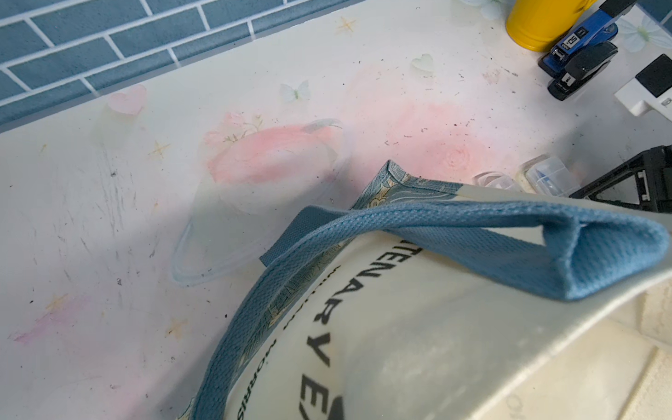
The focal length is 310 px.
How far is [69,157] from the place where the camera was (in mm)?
417

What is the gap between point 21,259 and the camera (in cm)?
36.6

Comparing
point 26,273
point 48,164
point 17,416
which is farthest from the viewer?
point 48,164

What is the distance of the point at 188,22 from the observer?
1.519 feet

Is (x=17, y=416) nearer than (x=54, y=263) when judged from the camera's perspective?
Yes

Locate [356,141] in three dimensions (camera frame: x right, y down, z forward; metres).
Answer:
(0.029, -0.084, 0.419)

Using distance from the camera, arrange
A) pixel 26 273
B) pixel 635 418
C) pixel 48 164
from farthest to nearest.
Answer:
pixel 48 164, pixel 26 273, pixel 635 418

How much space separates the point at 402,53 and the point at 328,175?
0.759ft

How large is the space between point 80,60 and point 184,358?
1.309 ft

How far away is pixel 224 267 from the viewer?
0.357 m

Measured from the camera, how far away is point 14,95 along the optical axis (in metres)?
0.439

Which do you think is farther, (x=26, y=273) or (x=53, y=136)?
(x=53, y=136)

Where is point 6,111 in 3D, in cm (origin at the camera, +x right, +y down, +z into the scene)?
(-44.3, -12.5, 44.7)

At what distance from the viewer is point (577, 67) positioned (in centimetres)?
39.5

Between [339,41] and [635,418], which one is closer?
[635,418]

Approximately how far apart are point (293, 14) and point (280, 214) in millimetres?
333

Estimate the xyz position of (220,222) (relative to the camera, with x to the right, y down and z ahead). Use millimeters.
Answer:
(-138, 15, 378)

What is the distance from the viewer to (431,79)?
0.458m

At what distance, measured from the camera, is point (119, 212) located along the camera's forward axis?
386 millimetres

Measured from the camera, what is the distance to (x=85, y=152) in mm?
419

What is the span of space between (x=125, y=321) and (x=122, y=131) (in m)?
0.235

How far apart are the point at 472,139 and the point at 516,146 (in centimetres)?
6.1

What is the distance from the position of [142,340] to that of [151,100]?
0.299 m
